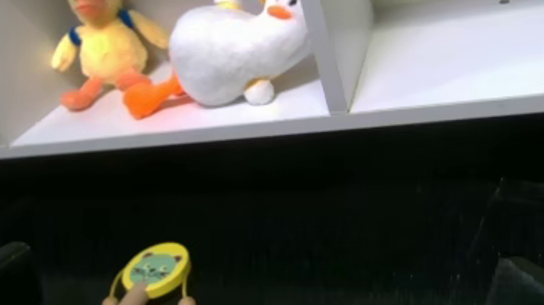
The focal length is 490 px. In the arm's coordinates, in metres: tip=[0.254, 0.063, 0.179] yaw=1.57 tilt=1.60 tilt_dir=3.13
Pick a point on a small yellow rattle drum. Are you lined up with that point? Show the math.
Small yellow rattle drum: pixel (151, 274)
Going straight down, the gripper lands: below the picture
Gap right in the picture ≈ -0.136 m
Gap up in the picture ≈ 0.176 m
Picture right, in the arm's axes = (cos(yaw), sin(yaw)) = (cos(1.57), sin(1.57)) = (0.001, 1.000)
Picture up, in the arm's axes = (-sin(yaw), cos(yaw)) = (-1.000, 0.001)
Move = gap right * picture right + gap up * picture up = -0.136 * (0.001, 1.000) + 0.176 * (-1.000, 0.001) = (-0.176, -0.136) m
New position = tip + move = (0.254, 0.063) + (-0.176, -0.136) = (0.078, -0.073) m
Distance to move = sqrt((-0.176)^2 + (-0.136)^2) = 0.222 m
Lined up (within 0.02 m)? 0.222 >= 0.02, so no
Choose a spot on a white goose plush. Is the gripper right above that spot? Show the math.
White goose plush: pixel (237, 46)
Going straight down, the gripper lands: below the picture
Gap right in the picture ≈ -0.040 m
Gap up in the picture ≈ 0.256 m
Picture right, in the arm's axes = (cos(yaw), sin(yaw)) = (cos(1.57), sin(1.57)) = (0.001, 1.000)
Picture up, in the arm's axes = (-sin(yaw), cos(yaw)) = (-1.000, 0.001)
Move = gap right * picture right + gap up * picture up = -0.040 * (0.001, 1.000) + 0.256 * (-1.000, 0.001) = (-0.256, -0.040) m
New position = tip + move = (0.254, 0.063) + (-0.256, -0.040) = (-0.002, 0.023) m
Distance to move = sqrt((-0.256)^2 + (-0.040)^2) = 0.259 m
Lined up (within 0.02 m)? 0.259 >= 0.02, so no
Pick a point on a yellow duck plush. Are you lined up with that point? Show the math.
Yellow duck plush: pixel (105, 43)
Going straight down, the gripper lands: below the picture
Gap right in the picture ≈ -0.182 m
Gap up in the picture ≈ 0.368 m
Picture right, in the arm's axes = (cos(yaw), sin(yaw)) = (cos(1.57), sin(1.57)) = (0.001, 1.000)
Picture up, in the arm's axes = (-sin(yaw), cos(yaw)) = (-1.000, 0.001)
Move = gap right * picture right + gap up * picture up = -0.182 * (0.001, 1.000) + 0.368 * (-1.000, 0.001) = (-0.368, -0.182) m
New position = tip + move = (0.254, 0.063) + (-0.368, -0.182) = (-0.114, -0.119) m
Distance to move = sqrt((-0.368)^2 + (-0.182)^2) = 0.411 m
Lined up (within 0.02 m)? 0.411 >= 0.02, so no
